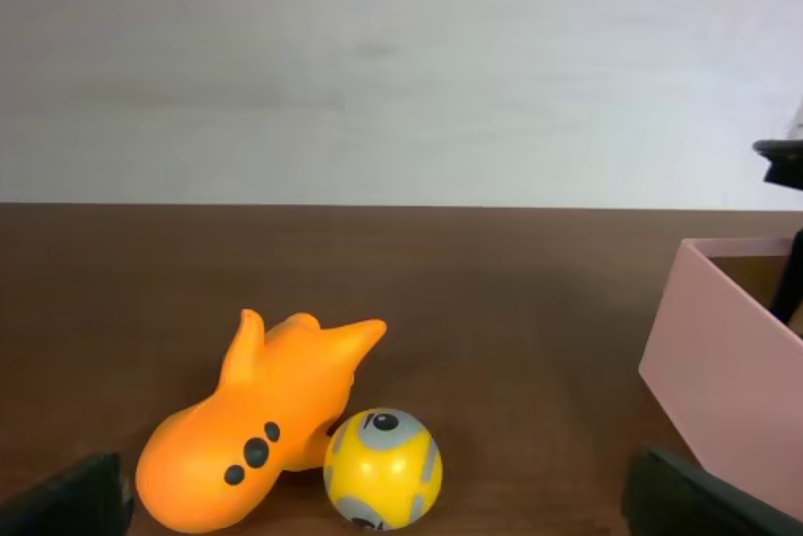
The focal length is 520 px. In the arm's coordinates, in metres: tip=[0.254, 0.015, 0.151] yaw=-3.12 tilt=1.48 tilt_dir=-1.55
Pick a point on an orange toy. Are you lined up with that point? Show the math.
Orange toy: pixel (248, 435)
Where the gripper would land if it went straight down: below the image
Gap right in the image ~ -0.064 m
Gap up in the image ~ 0.113 m
Image right, in the arm's axes = (cos(yaw), sin(yaw)) = (cos(-3.12), sin(-3.12)) = (-1.000, -0.022)
Image up, in the arm's axes = (-sin(yaw), cos(yaw)) = (0.022, -1.000)
Move = gap right * image right + gap up * image up = -0.064 * (-1.000, -0.022) + 0.113 * (0.022, -1.000) = (0.066, -0.112) m
Target = tip + move = (0.254, 0.015) + (0.066, -0.112) = (0.320, -0.097) m
Length of the move = sqrt(0.066**2 + (-0.112)**2) = 0.130 m
Lined up (within 0.02 m)? 0.130 >= 0.02, so no
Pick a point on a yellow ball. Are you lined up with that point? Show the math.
Yellow ball: pixel (382, 467)
Where the gripper would land if it went straight down: below the image
Gap right in the image ~ 0.000 m
Gap up in the image ~ 0.096 m
Image right, in the arm's axes = (cos(yaw), sin(yaw)) = (cos(-3.12), sin(-3.12)) = (-1.000, -0.022)
Image up, in the arm's axes = (-sin(yaw), cos(yaw)) = (0.022, -1.000)
Move = gap right * image right + gap up * image up = 0.000 * (-1.000, -0.022) + 0.096 * (0.022, -1.000) = (0.002, -0.096) m
Target = tip + move = (0.254, 0.015) + (0.002, -0.096) = (0.256, -0.081) m
Length of the move = sqrt(0.002**2 + (-0.096)**2) = 0.096 m
Lined up (within 0.02 m)? 0.096 >= 0.02, so no
